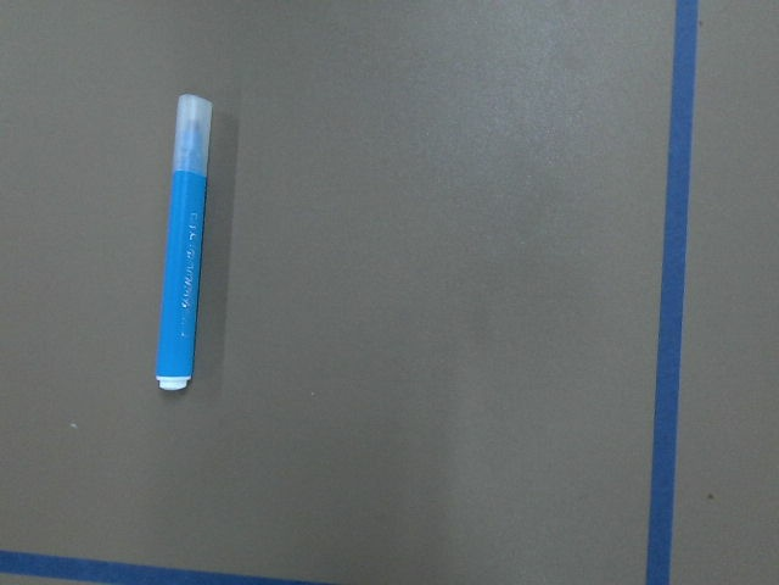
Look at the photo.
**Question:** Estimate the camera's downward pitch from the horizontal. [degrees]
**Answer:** roughly 85°

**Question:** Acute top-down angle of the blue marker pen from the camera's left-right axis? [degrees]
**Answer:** roughly 87°

